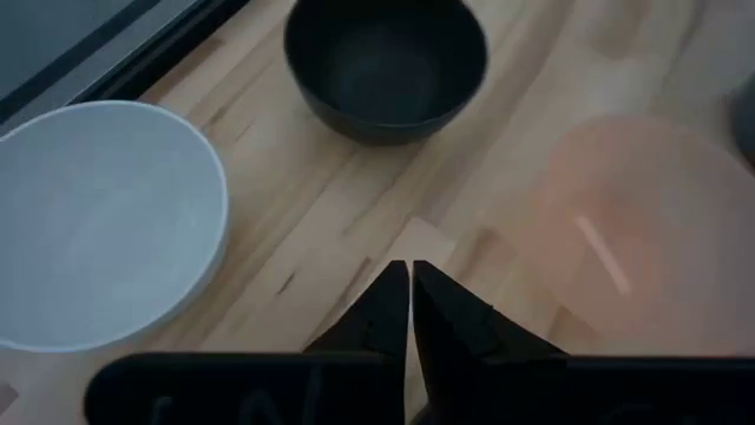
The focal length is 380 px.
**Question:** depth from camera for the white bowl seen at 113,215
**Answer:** Depth: 28.2 centimetres.

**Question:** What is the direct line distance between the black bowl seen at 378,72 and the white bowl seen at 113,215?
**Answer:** Estimated: 24.0 centimetres.

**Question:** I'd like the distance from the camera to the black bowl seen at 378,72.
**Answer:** It's roughly 33.6 centimetres from the lens.

